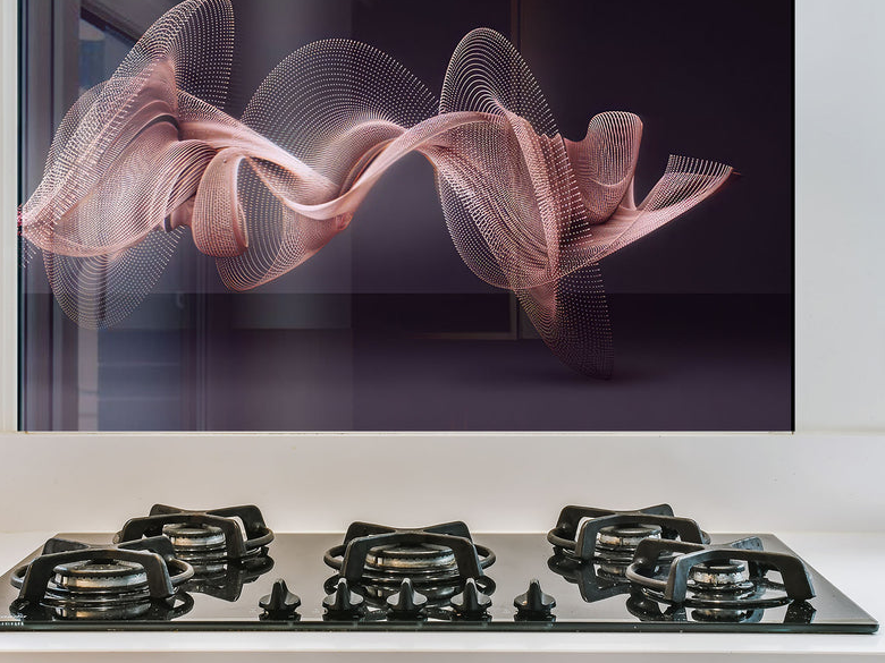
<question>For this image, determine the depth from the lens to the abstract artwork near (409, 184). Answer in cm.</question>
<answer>168.8 cm</answer>
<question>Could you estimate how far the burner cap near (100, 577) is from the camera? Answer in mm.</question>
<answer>1374 mm</answer>
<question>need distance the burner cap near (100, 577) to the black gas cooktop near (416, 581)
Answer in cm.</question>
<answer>31.5 cm</answer>
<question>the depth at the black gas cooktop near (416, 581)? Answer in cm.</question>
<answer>140.6 cm</answer>
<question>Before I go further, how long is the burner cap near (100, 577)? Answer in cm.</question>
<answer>9.4 cm</answer>
